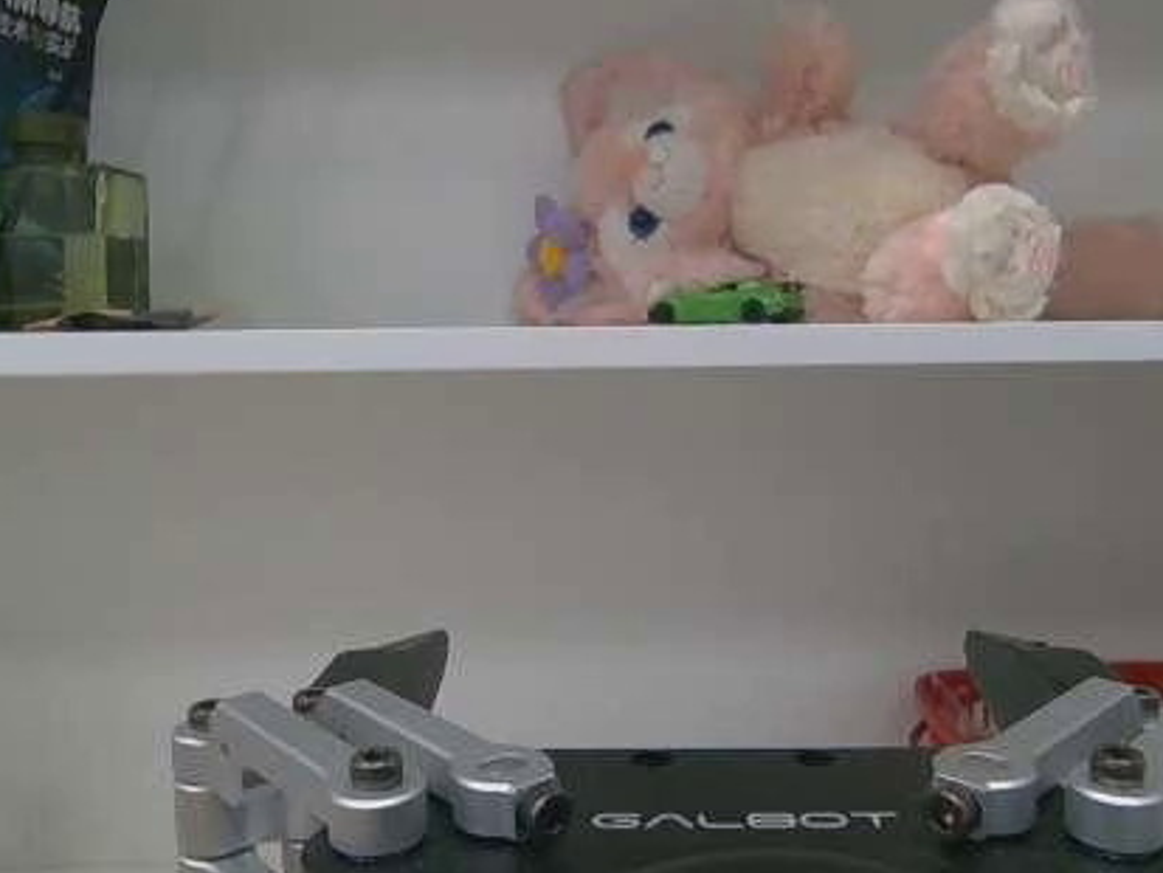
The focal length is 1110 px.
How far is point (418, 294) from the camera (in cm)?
71.2
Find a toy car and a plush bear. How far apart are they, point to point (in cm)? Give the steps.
Toy car: pixel (730, 299), depth: about 55.6 cm
Plush bear: pixel (832, 201), depth: about 60.2 cm
Offset across the image: about 8.2 cm
Depth offset = 60.2 - 55.6 = 4.6 cm
Distance = sqrt(offset across the image^2 + depth offset^2) = sqrt(8.2^2 + 4.6^2) = 9.4 cm
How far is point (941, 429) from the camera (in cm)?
74.1
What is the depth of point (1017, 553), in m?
0.750
